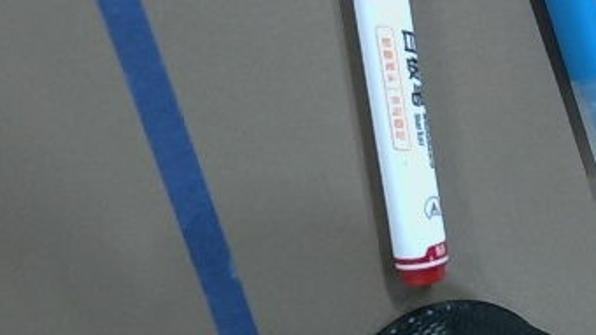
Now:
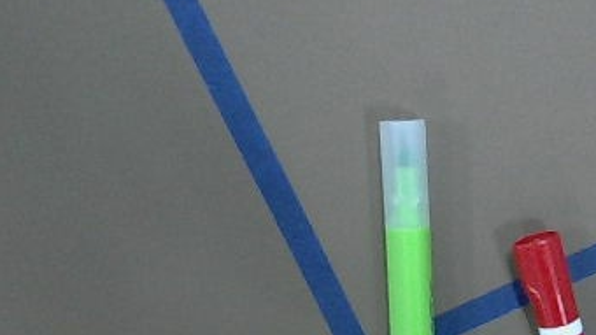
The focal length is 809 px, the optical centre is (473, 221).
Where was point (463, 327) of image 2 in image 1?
out of view
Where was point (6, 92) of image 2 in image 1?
out of view
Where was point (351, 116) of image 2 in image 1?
out of view
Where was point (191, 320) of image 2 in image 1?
out of view
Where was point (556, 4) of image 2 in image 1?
out of view
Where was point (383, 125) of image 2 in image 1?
out of view
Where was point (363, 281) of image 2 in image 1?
out of view
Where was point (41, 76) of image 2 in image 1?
out of view
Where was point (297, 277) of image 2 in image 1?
out of view
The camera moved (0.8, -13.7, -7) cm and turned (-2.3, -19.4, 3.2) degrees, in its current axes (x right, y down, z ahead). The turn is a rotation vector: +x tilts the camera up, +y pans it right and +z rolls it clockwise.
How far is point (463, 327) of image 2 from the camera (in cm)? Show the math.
Same point in image 1: out of view, so can't triangulate
Depth ≈ 28.6 cm
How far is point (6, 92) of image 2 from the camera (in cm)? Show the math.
Same point in image 1: out of view, so can't triangulate
Depth ≈ 25.7 cm
